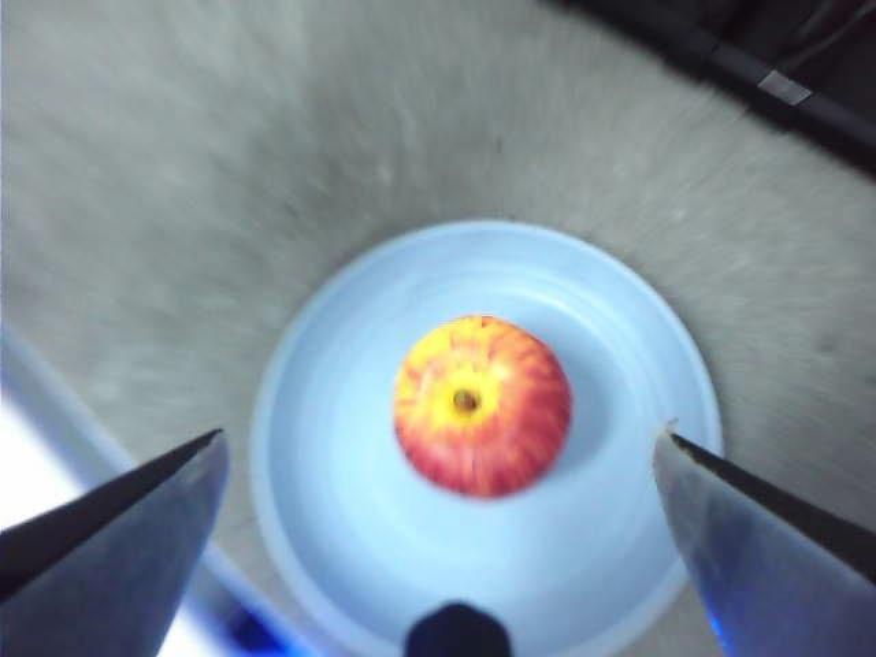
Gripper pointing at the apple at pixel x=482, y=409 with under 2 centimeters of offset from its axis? no
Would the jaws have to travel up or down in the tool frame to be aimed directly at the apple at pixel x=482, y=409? It's down.
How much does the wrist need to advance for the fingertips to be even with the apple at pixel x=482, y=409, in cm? Around 7.5 centimeters to go.
